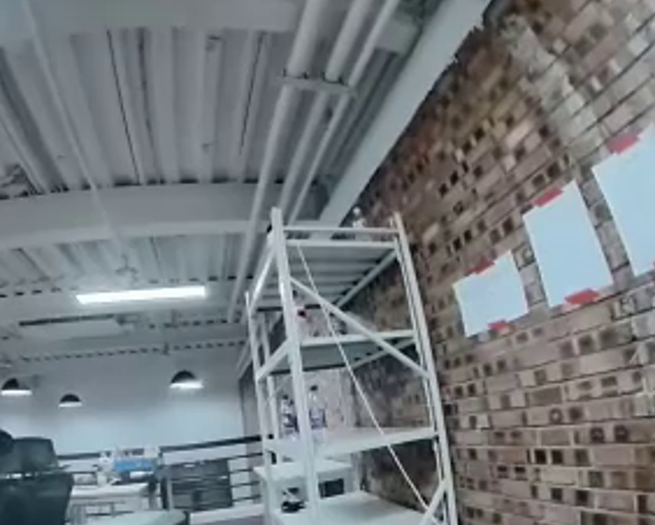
- the spot at pixel column 114, row 375 distance from lens: 14.3 ft
- further back: the spot at pixel column 347, row 514 or the spot at pixel column 186, row 342: the spot at pixel column 186, row 342
- the spot at pixel column 221, row 212 camera depth: 8.5 ft
- more distant of the spot at pixel column 101, row 270 / the spot at pixel column 286, row 317: the spot at pixel column 101, row 270
- distance camera to the spot at pixel column 372, row 342: 5.0 ft
- the spot at pixel column 372, row 342 distance from the spot at pixel column 101, row 270: 10.8 ft
